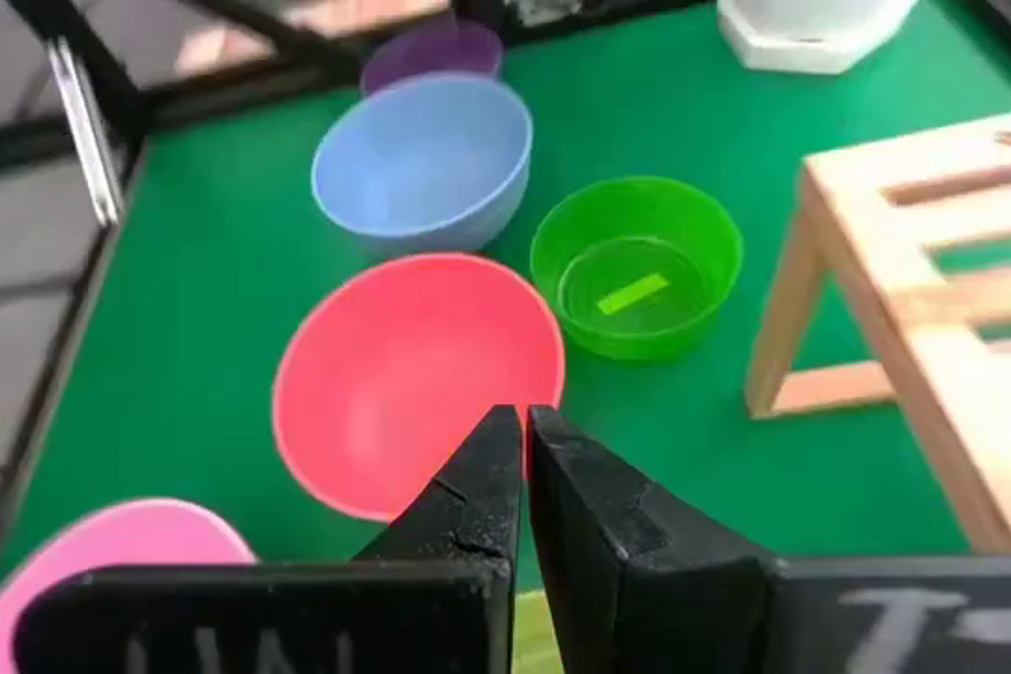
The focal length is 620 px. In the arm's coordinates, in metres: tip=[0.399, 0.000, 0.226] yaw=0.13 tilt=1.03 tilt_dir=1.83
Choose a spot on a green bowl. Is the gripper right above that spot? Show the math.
Green bowl: pixel (637, 289)
Where the gripper would land: (598, 667)
Error right in the image ≈ 0.051 m
Error up in the image ≈ 0.209 m
Image right, in the arm's axes = (cos(yaw), sin(yaw)) = (cos(0.13), sin(0.13)) = (0.992, 0.130)
Image up, in the arm's axes = (-sin(yaw), cos(yaw)) = (-0.130, 0.992)
Move = error right * image right + error up * image up = 0.051 * (0.992, 0.130) + 0.209 * (-0.130, 0.992) = (0.023, 0.214) m
Goal = tip + move = (0.399, 0.000) + (0.023, 0.214) = (0.422, 0.214) m
Distance to move = sqrt(0.023^2 + 0.214^2) = 0.215 m
Lined up (within 0.02 m)? 0.215 >= 0.02, so no
